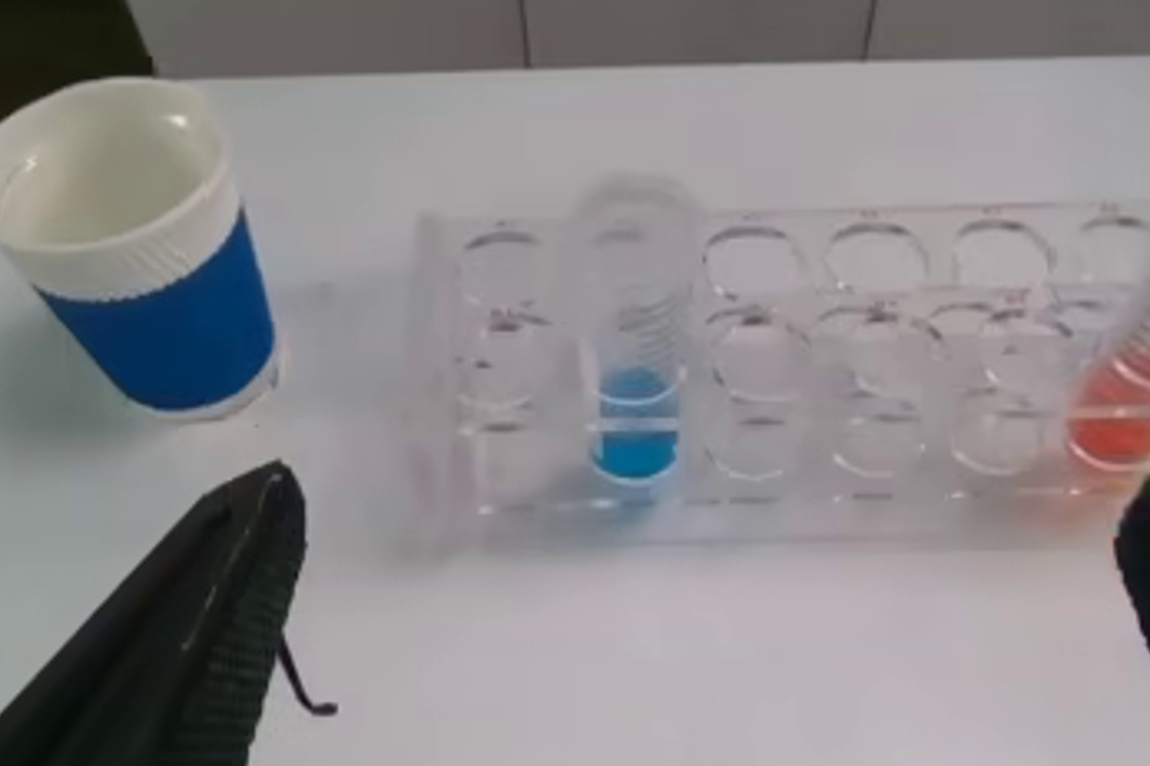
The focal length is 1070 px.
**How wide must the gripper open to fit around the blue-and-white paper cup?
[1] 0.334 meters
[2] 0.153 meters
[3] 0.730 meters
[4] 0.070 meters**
4

